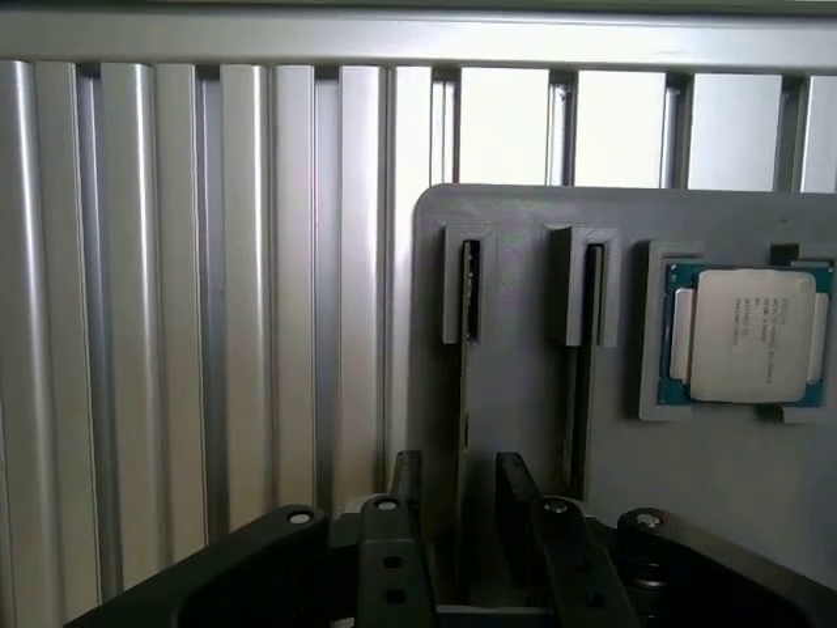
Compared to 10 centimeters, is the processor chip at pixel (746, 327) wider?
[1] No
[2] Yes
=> 1
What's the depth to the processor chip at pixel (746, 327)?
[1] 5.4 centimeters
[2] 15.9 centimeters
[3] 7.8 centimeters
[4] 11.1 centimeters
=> 2
